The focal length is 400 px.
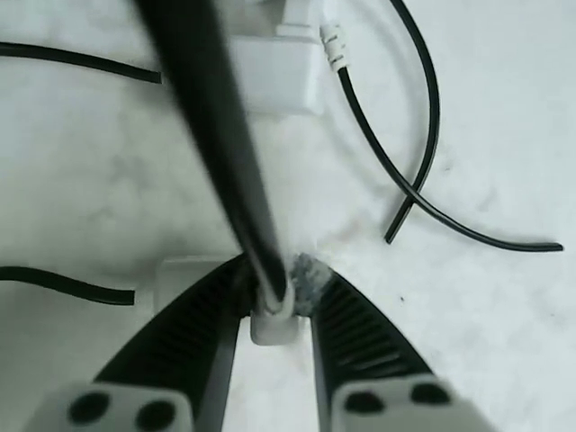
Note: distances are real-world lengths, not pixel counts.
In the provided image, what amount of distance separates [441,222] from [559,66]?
71 mm

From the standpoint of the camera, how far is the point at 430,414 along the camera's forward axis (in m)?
0.071

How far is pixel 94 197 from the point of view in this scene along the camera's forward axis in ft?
0.422

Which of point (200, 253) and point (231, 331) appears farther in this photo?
point (200, 253)

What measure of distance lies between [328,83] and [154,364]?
0.100m

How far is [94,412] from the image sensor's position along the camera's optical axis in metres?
0.070

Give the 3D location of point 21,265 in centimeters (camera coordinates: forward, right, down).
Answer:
(12.7, -8.6, 1.6)

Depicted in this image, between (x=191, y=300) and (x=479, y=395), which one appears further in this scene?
(x=479, y=395)

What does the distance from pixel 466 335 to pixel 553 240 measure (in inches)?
1.84

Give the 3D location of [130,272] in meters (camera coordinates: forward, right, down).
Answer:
(0.131, -0.053, 0.018)

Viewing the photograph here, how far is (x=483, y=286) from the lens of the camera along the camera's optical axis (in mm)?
145

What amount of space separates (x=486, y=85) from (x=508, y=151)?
2.5cm

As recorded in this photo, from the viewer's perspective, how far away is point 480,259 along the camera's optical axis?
14.4 cm

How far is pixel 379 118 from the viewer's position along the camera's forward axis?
13.8cm

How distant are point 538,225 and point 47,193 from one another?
0.545 feet

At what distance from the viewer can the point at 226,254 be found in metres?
0.134

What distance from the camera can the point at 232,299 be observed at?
0.111m

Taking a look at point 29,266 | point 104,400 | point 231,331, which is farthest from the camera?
point 29,266

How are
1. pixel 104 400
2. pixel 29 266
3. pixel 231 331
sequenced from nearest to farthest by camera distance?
pixel 104 400
pixel 231 331
pixel 29 266

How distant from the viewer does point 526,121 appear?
0.474 feet

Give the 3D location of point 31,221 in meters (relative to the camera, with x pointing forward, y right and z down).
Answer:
(0.127, -0.083, 0.002)
